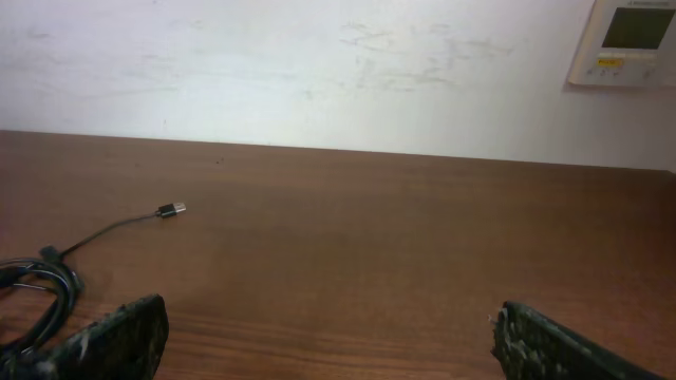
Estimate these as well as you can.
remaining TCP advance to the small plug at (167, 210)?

30.4 cm

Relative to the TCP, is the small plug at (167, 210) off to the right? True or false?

False

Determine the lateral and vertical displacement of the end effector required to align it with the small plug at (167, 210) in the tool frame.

Left by 21.2 cm; down by 12.9 cm

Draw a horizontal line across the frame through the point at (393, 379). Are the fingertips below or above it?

Above

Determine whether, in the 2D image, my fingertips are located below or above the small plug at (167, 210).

Below

